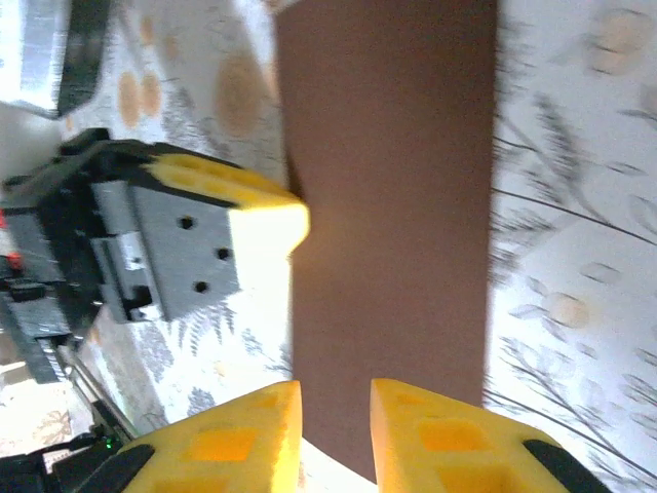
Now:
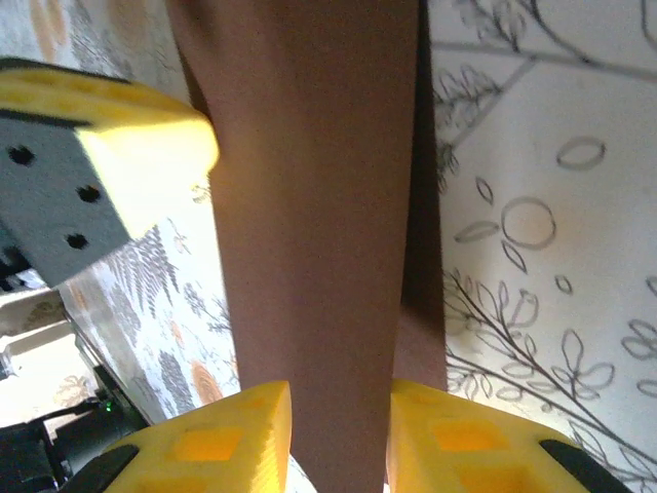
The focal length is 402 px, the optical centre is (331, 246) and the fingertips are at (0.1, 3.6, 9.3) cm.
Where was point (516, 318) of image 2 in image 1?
[553, 371]
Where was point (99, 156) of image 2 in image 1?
[236, 227]
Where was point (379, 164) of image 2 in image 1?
[454, 257]
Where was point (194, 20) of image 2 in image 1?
[308, 133]
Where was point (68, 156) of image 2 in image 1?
[215, 226]
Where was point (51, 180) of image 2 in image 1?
[198, 241]
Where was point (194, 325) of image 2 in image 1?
[245, 365]
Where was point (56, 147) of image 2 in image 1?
[210, 219]
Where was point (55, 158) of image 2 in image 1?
[206, 226]
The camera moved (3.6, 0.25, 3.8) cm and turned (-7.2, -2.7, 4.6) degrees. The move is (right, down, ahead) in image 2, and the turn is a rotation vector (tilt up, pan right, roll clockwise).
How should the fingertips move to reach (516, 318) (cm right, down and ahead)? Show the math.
In image 1: (553, 371)
Lens distortion: small
With the camera's turn undone = (553, 371) rotated by (7.2, 2.7, -4.6) degrees = (579, 301)
Shift in x = 579 - 516 = 63 px
Pixels from centre = 579 - 331 = 248 px
Depth = (focal length · move right - pixels from centre · move ahead) / shift = (402 · 3.6 - 248 · 3.8) / 63 = (1447.2 - 942.4) / 63 = 504.8 / 63 = 8.0 cm
Right of the camera = (x - centre x) · depth / focal length = (516 - 331) · 8.0 / 402 = 3.7 cm
Down from the camera = (y - centre y) · depth / focal length = (318 - 246) · 8.0 / 402 = 1.4 cm
Offset = (right, down, depth) - fingertips = (3.7, 1.4, 8.0) - (0.1, 3.6, 9.3) = (3.6, -2.2, -1.3) cm
Would closing now pinch that exact spot? no
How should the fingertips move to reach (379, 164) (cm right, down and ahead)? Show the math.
In image 1: (454, 257)
Lens distortion: small
With the camera's turn undone = (454, 257) rotated by (7.2, 2.7, -4.6) degrees = (474, 195)
Shift in x = 474 - 379 = 95 px
Pixels from centre = 474 - 331 = 143 px
Depth = (focal length · move right - pixels from centre · move ahead) / shift = (402 · 3.6 - 143 · 3.8) / 95 = (1447.2 - 543.4) / 95 = 903.8 / 95 = 9.5 cm
Right of the camera = (x - centre x) · depth / focal length = (379 - 331) · 9.5 / 402 = 1.1 cm
Down from the camera = (y - centre y) · depth / focal length = (164 - 246) · 9.5 / 402 = -1.9 cm
Offset = (right, down, depth) - fingertips = (1.1, -1.9, 9.5) - (0.1, 3.6, 9.3) = (1.0, -5.5, 0.2) cm
Would closing now pinch that exact spot? no
